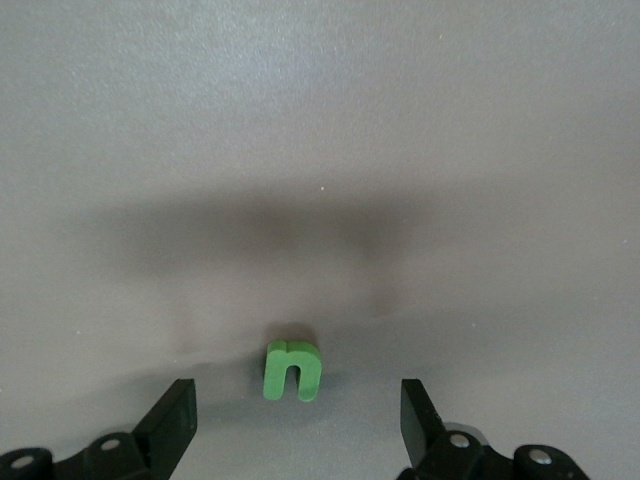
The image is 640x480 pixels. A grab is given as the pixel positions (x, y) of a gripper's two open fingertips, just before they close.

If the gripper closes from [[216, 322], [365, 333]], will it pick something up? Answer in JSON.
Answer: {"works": false, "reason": "slips"}

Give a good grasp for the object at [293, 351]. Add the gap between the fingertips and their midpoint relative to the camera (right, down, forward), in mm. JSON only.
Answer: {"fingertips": [[238, 367], [342, 368]], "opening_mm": 44, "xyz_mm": [-13, 53, 165]}

